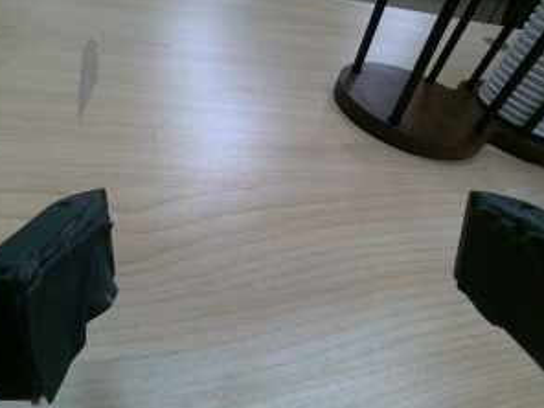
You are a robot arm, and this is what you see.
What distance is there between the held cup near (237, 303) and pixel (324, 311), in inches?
I can't find the held cup in this picture.
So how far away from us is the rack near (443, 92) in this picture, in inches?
The rack near (443, 92) sits about 12.0 inches away.
